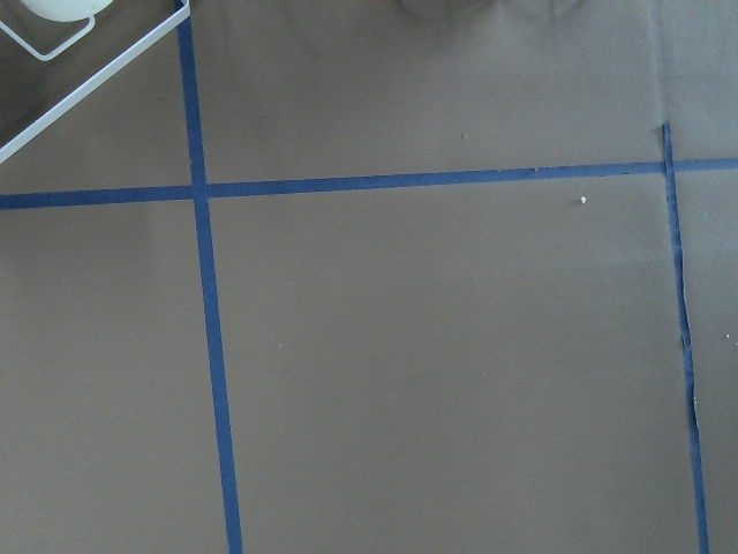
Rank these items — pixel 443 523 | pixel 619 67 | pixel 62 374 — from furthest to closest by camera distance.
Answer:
1. pixel 619 67
2. pixel 443 523
3. pixel 62 374

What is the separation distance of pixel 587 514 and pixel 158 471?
13.69 inches

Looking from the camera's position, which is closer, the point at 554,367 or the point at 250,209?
the point at 250,209

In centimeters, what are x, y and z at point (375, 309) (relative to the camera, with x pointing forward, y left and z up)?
(41.2, -0.4, -2.3)

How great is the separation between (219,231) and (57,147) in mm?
119

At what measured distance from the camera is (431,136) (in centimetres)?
42.5

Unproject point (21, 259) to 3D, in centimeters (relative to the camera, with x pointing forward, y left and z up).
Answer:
(35.3, 23.0, 1.4)

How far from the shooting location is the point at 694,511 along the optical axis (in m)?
0.481

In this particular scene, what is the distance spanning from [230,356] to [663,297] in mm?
374

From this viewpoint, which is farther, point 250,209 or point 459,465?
point 459,465

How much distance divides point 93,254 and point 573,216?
1.225ft

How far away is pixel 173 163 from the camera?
378 mm

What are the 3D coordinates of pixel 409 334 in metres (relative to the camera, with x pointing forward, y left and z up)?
(0.418, -0.031, -0.042)

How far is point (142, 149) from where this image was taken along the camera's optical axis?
37.3cm

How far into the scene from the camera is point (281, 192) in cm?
39.6

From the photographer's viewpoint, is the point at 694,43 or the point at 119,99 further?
the point at 694,43

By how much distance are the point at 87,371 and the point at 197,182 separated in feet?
0.488

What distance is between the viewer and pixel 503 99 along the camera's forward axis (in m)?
0.441

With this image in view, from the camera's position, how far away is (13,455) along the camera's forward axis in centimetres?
35.0

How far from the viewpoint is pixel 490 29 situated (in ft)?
1.439

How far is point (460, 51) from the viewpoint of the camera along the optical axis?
43.2 centimetres

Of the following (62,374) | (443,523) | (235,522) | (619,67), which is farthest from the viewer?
(619,67)

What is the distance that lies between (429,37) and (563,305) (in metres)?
0.244
